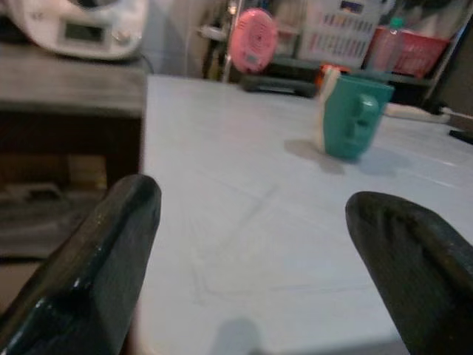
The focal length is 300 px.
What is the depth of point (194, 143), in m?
0.352
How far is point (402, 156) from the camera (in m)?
0.430
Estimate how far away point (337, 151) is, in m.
0.359
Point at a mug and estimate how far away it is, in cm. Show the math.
Pixel: (352, 101)
Edges: (320, 107), (378, 126)
Span in pixels = √((378 − 320)² + (126 − 107)²) = 61 px
Physical span ≈ 6.9 cm
Depth = focal length × physical span / span in pixels = 300 × 6.9 / 61 = 33.9 cm
